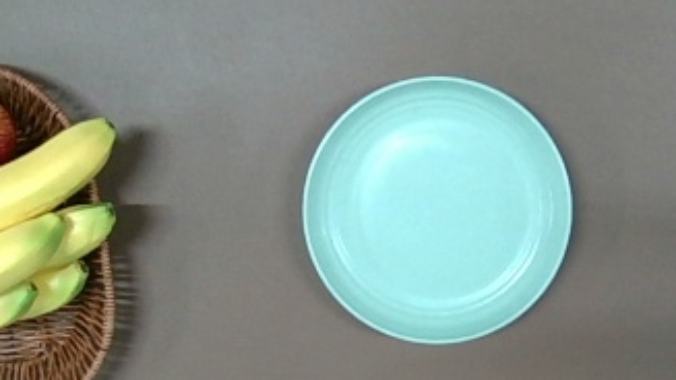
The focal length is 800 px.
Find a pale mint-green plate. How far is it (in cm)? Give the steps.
Position in the image: (437, 205)
Edge pixels: (304, 210), (571, 210)
Size in pixels = 571 - 304 = 267 px
Real size: about 19.7 cm
Depth = focal length * real size / size in pixels = 800 * 19.7 / 267 = 59.0 cm
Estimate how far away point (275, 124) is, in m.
0.607
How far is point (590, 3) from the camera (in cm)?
58.2
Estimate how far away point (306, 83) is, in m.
0.601
